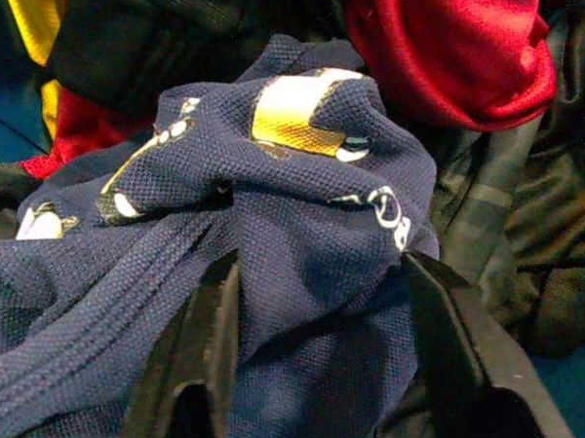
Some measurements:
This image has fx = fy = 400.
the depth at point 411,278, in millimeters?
roughly 103 millimeters
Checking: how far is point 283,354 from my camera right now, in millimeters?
roughly 119 millimeters
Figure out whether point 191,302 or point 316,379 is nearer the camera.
point 191,302
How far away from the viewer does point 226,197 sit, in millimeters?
roughly 111 millimeters
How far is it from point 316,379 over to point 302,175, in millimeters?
roughly 61 millimeters
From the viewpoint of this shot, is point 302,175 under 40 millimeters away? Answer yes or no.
no
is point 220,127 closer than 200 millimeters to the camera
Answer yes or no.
yes
